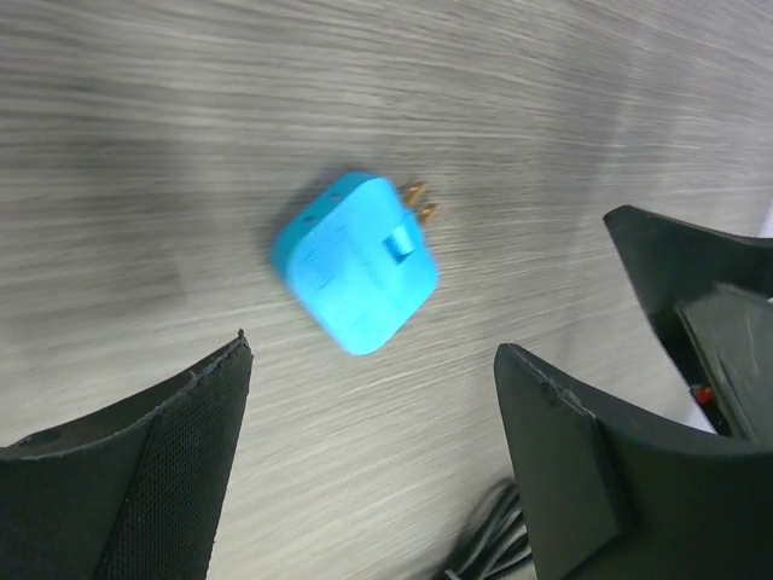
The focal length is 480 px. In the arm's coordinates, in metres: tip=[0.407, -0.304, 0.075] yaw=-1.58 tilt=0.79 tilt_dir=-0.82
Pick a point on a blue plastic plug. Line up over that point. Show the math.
Blue plastic plug: pixel (353, 259)
Spot straight below the gripper: (316, 310)
Error right in the image ≈ 0.016 m
Error up in the image ≈ 0.018 m
Image right, in the arm's axes = (cos(yaw), sin(yaw)) = (cos(-1.58), sin(-1.58)) = (-0.009, -1.000)
Image up, in the arm's axes = (-sin(yaw), cos(yaw)) = (1.000, -0.009)
Move = error right × image right + error up × image up = 0.016 × (-0.009, -1.000) + 0.018 × (1.000, -0.009) = (0.018, -0.016) m
Goal = tip + move = (0.407, -0.304) + (0.018, -0.016) = (0.425, -0.320) m
Length of the move = √(0.018² + (-0.016)²) = 0.024 m
Lined up before moving (within 0.02 m)? 0.024 ≥ 0.02, so no
